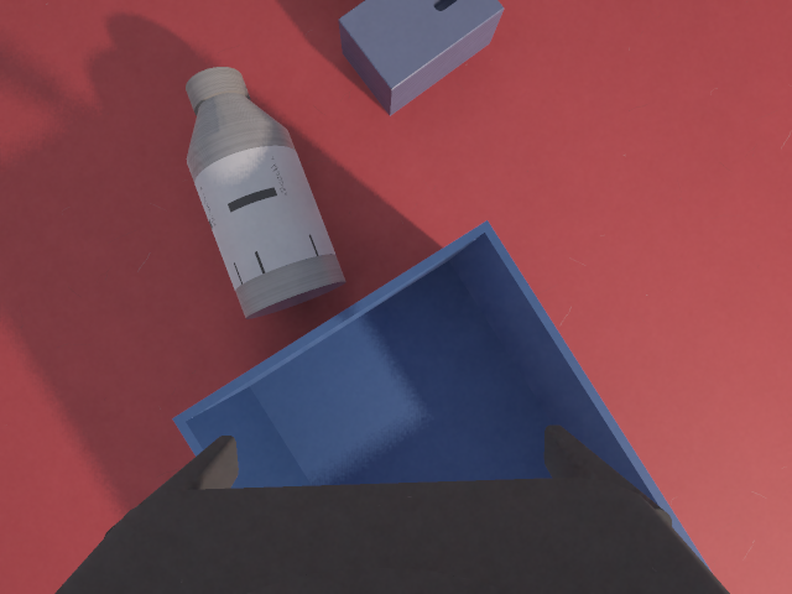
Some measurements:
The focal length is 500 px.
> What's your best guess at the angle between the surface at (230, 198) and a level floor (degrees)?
19
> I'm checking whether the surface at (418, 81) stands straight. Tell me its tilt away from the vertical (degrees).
0
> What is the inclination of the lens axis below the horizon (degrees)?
87
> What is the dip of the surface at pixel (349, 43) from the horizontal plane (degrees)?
89
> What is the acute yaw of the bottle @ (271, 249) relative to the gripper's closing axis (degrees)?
71
